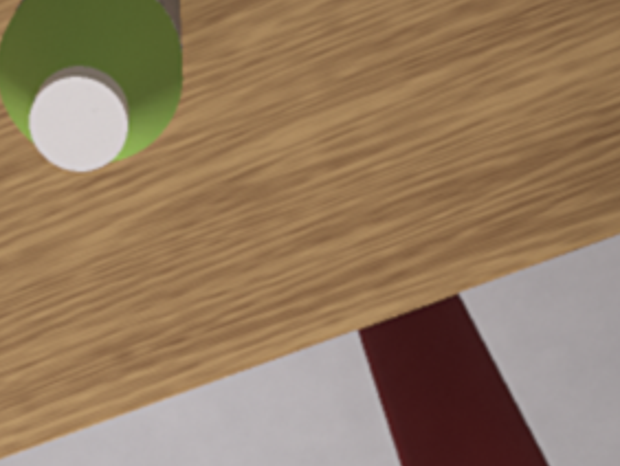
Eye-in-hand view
Nearer to camera: the bottle near column 95, row 49, or the surface at column 579, row 359?
The bottle near column 95, row 49 is the nearer one.
What's the 3D distance the surface at column 126, row 62 to the bottle near column 95, row 49?
They're about 11 millimeters apart.
Guess how far the surface at column 574, row 218 is from the lens.
Roughly 596 millimeters.
How much distance separates the camera from the surface at column 585, row 447?
About 1754 millimeters.
Camera-to-surface at column 102, row 1 range?
Maybe 386 millimeters.
The surface at column 126, row 62 or the surface at column 315, row 464: which one is nearer the camera?
The surface at column 126, row 62 is nearer.
How far off is the surface at column 436, row 225 from whoever took this picture?
That's 589 millimeters.
